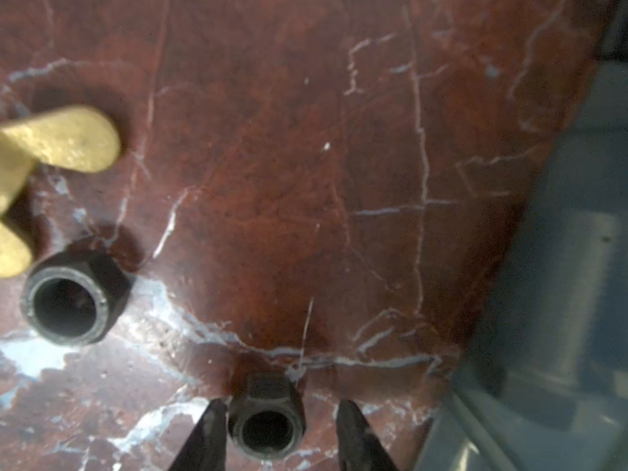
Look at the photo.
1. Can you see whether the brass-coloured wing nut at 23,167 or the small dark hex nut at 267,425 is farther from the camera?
Farther: the small dark hex nut
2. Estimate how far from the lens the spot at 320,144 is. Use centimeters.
8.2 cm from the camera.
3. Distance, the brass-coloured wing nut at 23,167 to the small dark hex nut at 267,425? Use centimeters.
Roughly 8.9 cm in a straight line.
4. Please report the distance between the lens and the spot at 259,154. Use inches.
3.1 in or so.
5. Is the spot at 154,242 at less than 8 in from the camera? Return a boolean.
True
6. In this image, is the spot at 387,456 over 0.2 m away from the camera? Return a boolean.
False
